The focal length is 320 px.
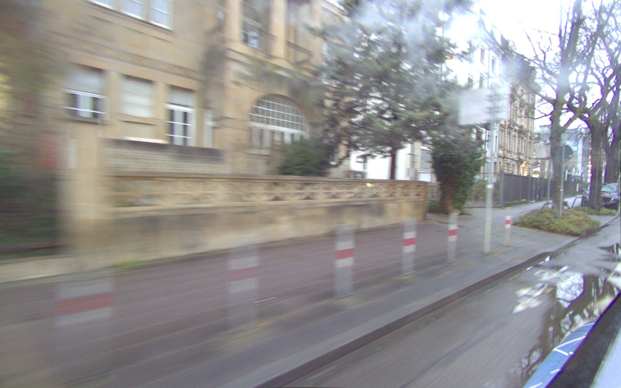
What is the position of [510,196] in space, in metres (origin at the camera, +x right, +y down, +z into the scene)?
(13.02, 0.39, 20.48)

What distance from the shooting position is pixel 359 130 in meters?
10.3

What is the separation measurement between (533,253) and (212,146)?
8.83 m

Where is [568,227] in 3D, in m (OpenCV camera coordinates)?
(8.68, 1.19, 10.64)

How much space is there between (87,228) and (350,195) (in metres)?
5.95

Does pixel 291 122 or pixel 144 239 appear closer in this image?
pixel 144 239

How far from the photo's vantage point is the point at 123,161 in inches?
327

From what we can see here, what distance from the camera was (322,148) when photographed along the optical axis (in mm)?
11725

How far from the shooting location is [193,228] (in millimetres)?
5533

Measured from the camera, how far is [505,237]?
29.6 feet

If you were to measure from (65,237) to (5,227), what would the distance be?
703mm

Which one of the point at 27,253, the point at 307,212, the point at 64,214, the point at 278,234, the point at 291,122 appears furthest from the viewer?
the point at 291,122

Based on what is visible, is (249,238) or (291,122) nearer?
(249,238)

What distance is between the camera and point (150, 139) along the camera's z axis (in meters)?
10.6

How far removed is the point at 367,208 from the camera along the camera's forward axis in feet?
30.0

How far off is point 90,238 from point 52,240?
427mm

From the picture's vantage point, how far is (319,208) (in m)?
7.73

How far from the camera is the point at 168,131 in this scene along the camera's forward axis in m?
12.2

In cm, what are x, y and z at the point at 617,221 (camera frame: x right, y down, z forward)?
(1401, 136, 1447)

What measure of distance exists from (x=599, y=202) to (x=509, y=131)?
81.5ft

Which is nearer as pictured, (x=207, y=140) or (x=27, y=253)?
(x=27, y=253)

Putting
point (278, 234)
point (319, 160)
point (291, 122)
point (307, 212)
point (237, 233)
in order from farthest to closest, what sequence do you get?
point (291, 122), point (319, 160), point (307, 212), point (278, 234), point (237, 233)

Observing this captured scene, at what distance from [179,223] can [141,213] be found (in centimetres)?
61
